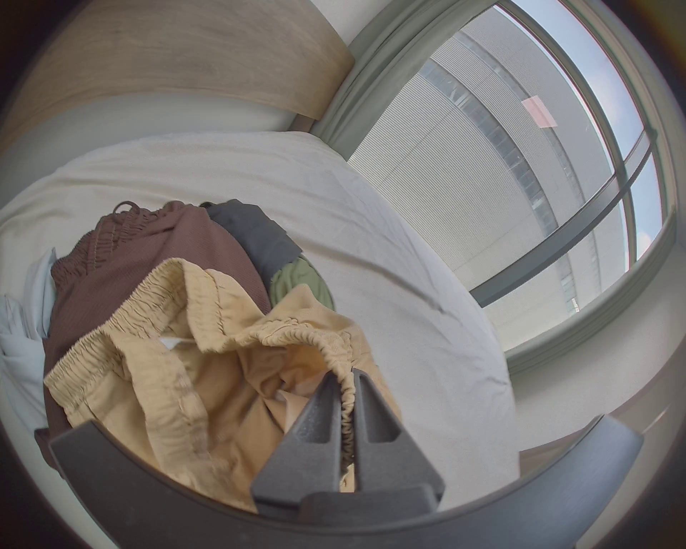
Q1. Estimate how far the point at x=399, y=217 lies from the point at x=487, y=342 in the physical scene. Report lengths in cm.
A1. 84.9 centimeters

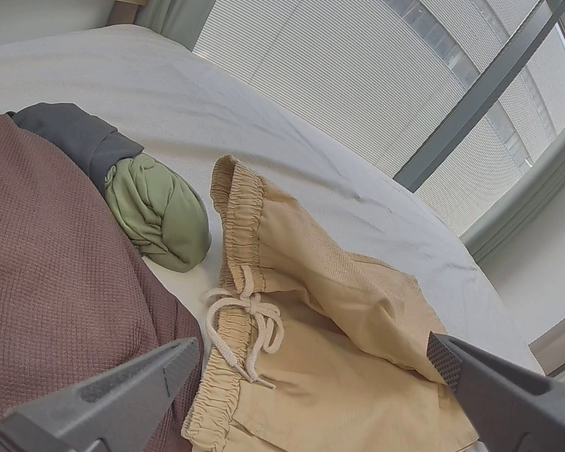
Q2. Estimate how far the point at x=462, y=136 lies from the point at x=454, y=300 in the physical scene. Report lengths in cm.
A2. 106.2 centimeters

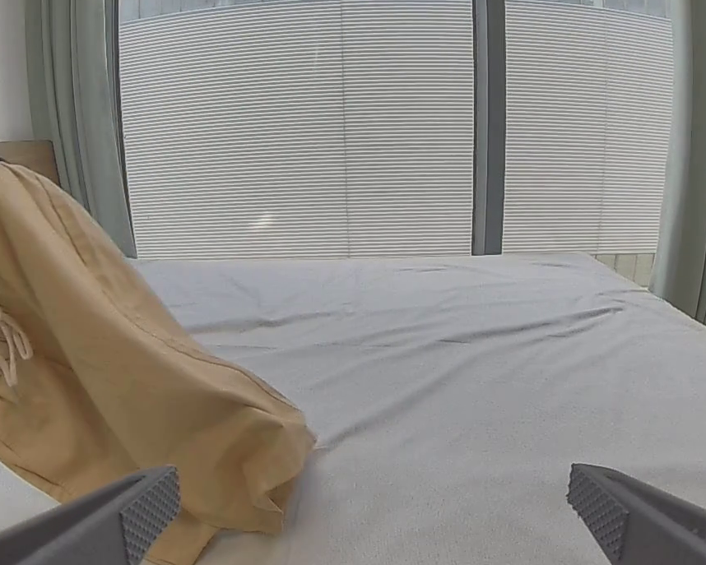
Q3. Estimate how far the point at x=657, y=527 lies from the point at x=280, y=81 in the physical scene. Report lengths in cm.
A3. 162.3 centimeters

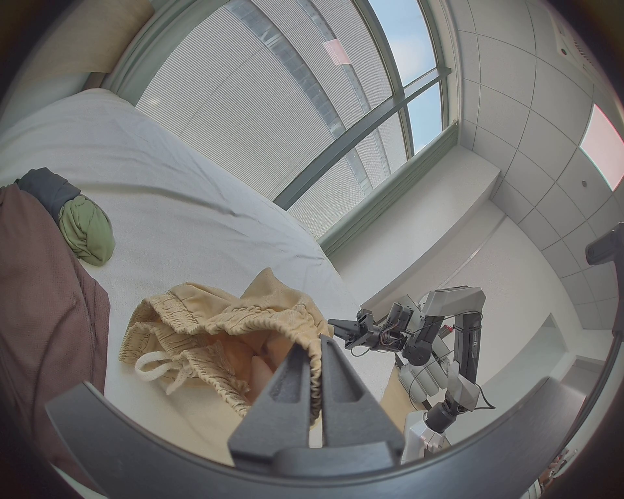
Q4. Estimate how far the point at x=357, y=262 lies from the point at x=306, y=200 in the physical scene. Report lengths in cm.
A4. 104.0 centimeters

